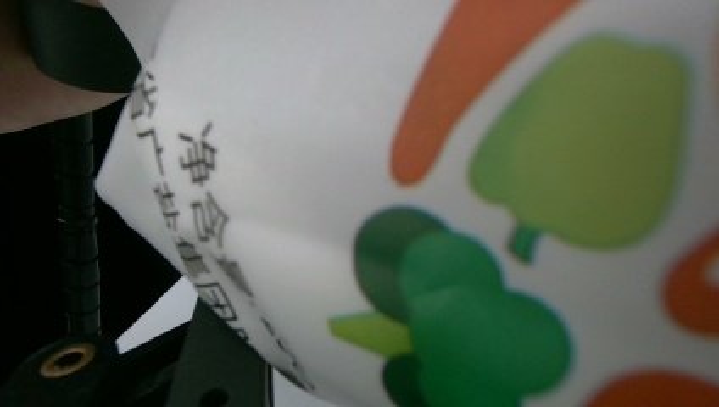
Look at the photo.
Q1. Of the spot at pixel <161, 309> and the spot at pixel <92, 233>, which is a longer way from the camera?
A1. spot at pixel <161, 309>

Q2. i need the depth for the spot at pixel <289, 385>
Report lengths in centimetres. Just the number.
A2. 20.7

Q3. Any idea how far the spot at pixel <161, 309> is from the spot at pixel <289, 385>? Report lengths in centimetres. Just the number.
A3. 19.6

